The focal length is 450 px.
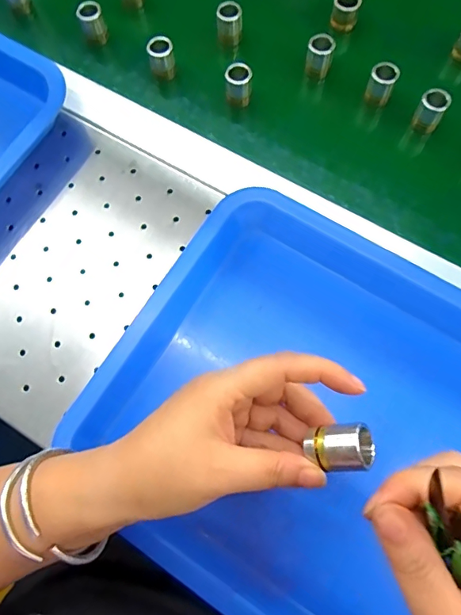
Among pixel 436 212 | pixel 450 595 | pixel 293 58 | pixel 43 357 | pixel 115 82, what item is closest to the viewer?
pixel 450 595

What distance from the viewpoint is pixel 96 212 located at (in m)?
0.383

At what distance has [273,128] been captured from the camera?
0.419 metres

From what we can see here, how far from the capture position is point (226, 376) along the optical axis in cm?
22.7

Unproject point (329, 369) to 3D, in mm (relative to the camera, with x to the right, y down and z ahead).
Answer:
(50, 31, 225)

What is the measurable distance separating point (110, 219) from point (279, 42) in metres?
0.275

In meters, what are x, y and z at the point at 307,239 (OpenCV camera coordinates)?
(0.062, -0.054, 0.359)

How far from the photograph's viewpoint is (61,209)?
388 millimetres

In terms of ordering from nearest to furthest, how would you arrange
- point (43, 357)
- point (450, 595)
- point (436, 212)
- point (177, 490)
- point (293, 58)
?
1. point (450, 595)
2. point (177, 490)
3. point (43, 357)
4. point (436, 212)
5. point (293, 58)

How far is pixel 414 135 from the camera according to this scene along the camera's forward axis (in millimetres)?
413

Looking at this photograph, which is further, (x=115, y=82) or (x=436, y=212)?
(x=115, y=82)

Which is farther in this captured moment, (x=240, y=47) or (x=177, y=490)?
(x=240, y=47)

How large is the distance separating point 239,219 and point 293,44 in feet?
0.840

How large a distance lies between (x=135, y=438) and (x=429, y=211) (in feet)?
1.017

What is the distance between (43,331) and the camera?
35.7 cm

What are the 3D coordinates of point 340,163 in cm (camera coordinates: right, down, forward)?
(9.8, -12.8, 39.9)

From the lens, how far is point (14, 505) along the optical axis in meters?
0.229

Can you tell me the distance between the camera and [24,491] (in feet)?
0.751

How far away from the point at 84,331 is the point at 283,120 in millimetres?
269

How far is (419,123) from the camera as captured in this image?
0.400 meters

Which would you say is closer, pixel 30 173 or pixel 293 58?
pixel 30 173

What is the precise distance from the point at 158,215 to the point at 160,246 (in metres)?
0.027

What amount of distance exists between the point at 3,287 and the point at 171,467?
0.801 ft
